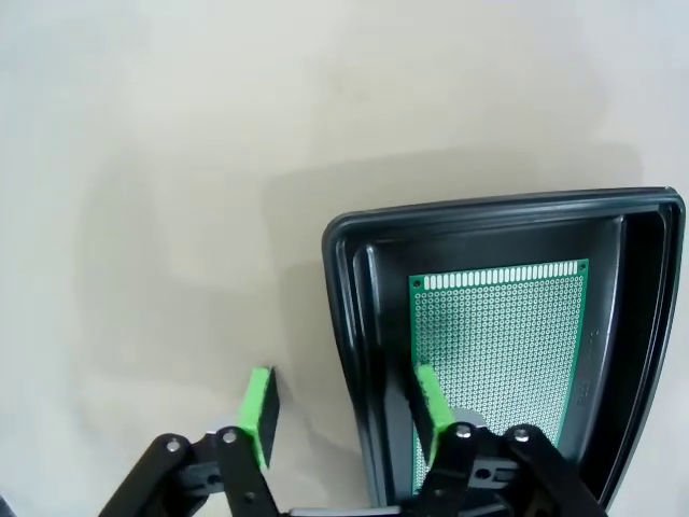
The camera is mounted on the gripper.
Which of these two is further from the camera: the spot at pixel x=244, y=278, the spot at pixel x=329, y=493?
The spot at pixel x=329, y=493 is further away.
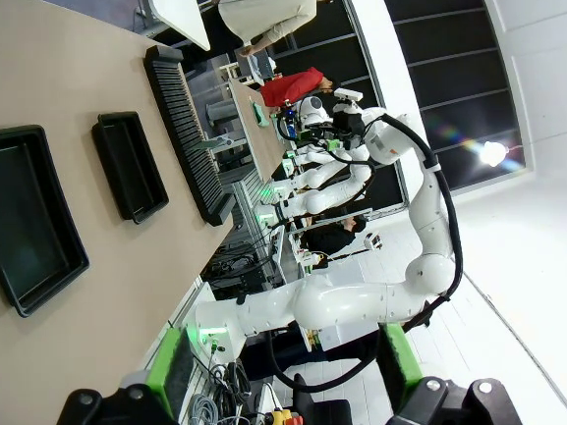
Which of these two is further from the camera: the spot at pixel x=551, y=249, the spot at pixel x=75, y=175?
The spot at pixel x=551, y=249 is further away.
